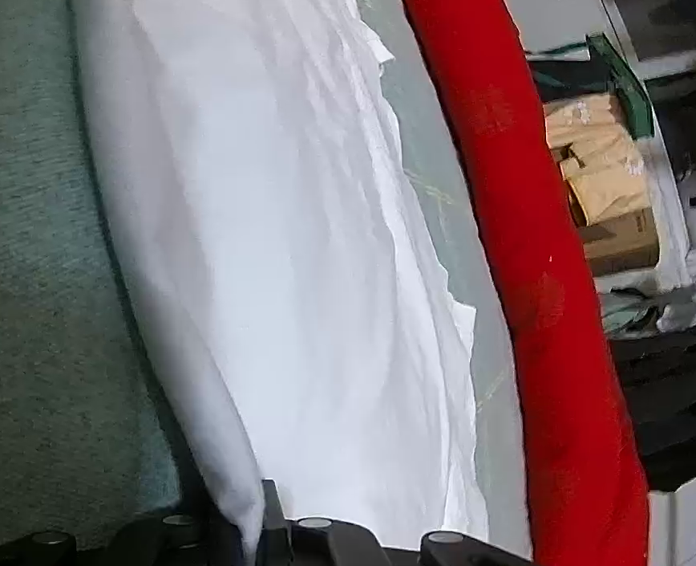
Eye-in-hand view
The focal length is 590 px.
> Could you estimate how far point (x=241, y=262) is from the camera?
About 15 cm.
> Distance of point (x=602, y=271) from the lens?
About 179 cm.
> Which of these is closer to the viewer: point (x=591, y=250) or point (x=208, y=81)?
Point (x=208, y=81).
> Check whether the distance from the camera to point (x=99, y=502) exceeds 20 cm. Return a boolean.
False
> What's the camera depth reading for point (x=630, y=385)?
About 127 cm.
